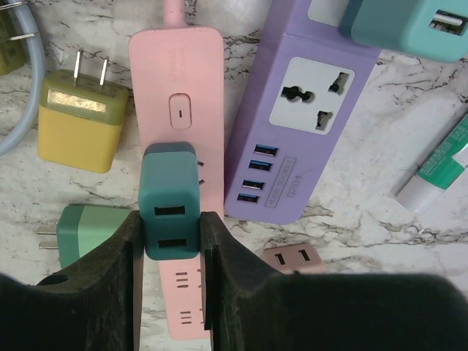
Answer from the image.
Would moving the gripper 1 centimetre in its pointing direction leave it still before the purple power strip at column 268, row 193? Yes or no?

Yes.

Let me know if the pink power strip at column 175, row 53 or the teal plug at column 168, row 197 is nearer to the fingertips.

teal plug

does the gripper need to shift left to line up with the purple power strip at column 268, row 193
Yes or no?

No.

